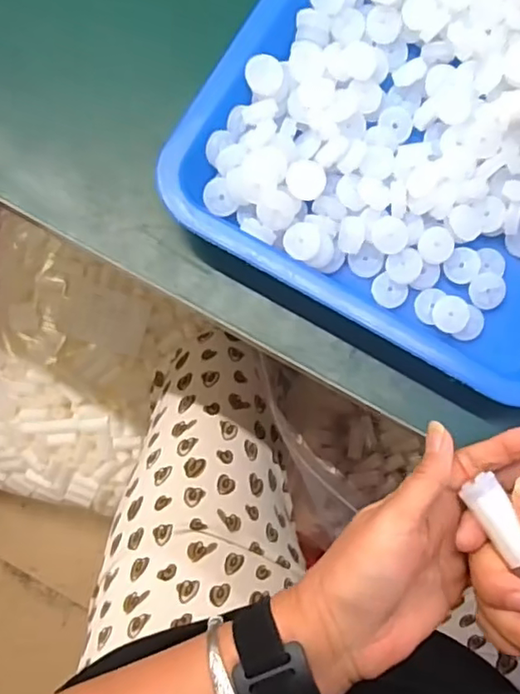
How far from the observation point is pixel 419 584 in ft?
0.966

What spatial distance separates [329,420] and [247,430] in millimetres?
267

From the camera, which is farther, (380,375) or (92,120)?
(92,120)

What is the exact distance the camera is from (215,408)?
565 mm

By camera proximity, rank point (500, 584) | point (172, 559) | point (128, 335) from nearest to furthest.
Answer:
point (500, 584) → point (172, 559) → point (128, 335)

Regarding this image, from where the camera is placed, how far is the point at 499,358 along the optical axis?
13.54 inches

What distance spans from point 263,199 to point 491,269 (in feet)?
0.457

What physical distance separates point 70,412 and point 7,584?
0.411 meters

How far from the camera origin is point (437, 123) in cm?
36.9

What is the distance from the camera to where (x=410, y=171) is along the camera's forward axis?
350mm

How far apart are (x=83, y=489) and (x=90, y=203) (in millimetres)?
639

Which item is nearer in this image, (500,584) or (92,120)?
(500,584)

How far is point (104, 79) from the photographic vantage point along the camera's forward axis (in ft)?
1.373

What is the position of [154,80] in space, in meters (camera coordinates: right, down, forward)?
(-0.065, -0.171, 0.422)

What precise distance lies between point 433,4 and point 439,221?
133 mm

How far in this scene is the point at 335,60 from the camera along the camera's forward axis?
37.1cm

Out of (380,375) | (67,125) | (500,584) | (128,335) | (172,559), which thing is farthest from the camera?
(128,335)

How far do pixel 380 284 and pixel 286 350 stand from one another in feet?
0.223

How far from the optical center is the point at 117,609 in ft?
1.586

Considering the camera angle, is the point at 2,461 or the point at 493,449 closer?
the point at 493,449

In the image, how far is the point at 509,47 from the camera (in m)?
0.352

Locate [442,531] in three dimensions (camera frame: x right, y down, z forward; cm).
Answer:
(9.7, 9.8, 29.9)

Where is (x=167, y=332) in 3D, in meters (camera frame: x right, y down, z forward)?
(-0.129, -0.015, 0.902)
